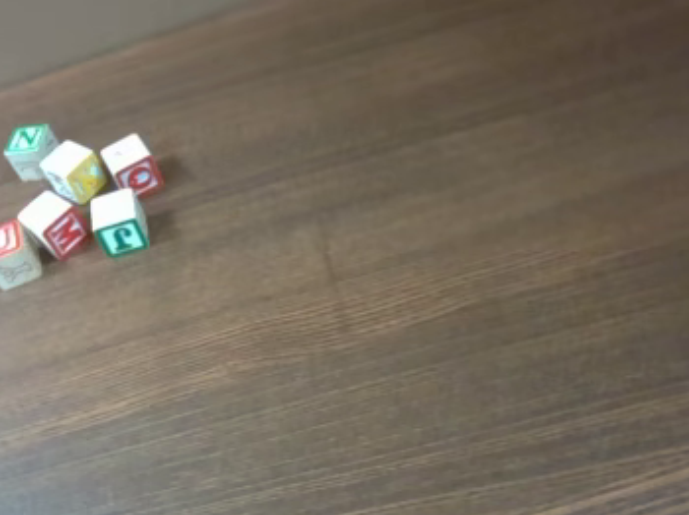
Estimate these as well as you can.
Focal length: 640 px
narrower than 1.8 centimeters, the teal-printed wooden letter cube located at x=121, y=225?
no

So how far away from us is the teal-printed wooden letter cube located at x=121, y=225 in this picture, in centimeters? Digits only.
41.9

